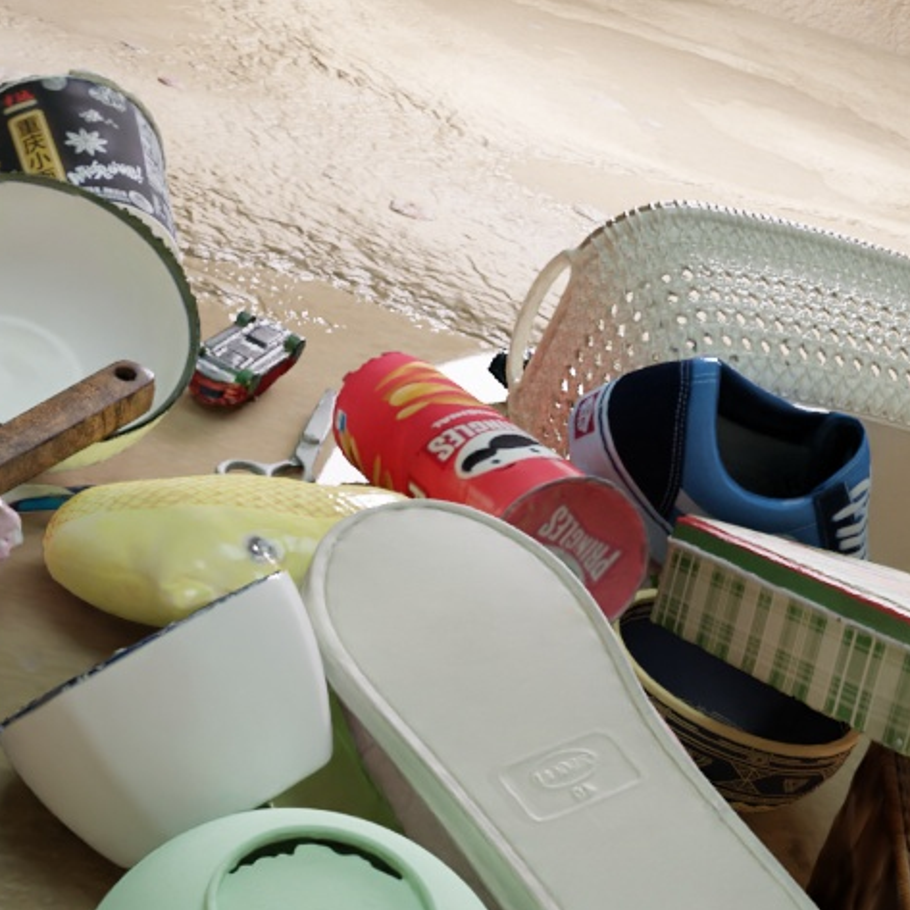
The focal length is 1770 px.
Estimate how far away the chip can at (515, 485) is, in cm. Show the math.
Edge pixels: (336, 391), (647, 565)
Actual size parallel to the image plane ≈ 16.5 cm
Size in pixels = √((647 − 336)² + (565 − 391)²) = 356 px
Distance from the camera = focal length × actual size ÷ size in pixels = 1770 × 16.5 ÷ 356 = 82.0 cm
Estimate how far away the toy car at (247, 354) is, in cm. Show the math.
Edge pixels: (197, 402), (283, 326)
Actual size parallel to the image plane ≈ 6.3 cm
Size in pixels = √((283 − 197)² + (402 − 326)²) = 115 px
Distance from the camera = focal length × actual size ÷ size in pixels = 1770 × 6.3 ÷ 115 = 97.0 cm
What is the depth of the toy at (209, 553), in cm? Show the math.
Edge pixels: (46, 528), (402, 496)
Actual size parallel to the image plane ≈ 15.0 cm
Size in pixels = √((402 − 46)² + (528 − 496)²) = 357 px
Distance from the camera = focal length × actual size ÷ size in pixels = 1770 × 15.0 ÷ 357 = 74.4 cm
